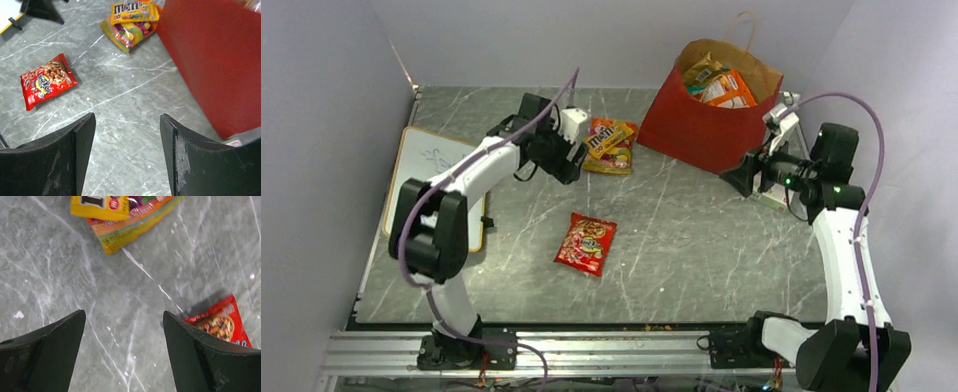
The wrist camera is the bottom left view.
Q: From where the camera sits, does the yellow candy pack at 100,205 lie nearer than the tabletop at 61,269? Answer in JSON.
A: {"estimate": true}
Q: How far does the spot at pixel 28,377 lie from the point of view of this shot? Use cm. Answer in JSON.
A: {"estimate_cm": 6.8}
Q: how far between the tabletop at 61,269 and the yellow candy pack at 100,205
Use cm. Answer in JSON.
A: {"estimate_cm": 10.6}
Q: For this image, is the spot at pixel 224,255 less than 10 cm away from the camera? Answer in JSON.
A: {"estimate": false}
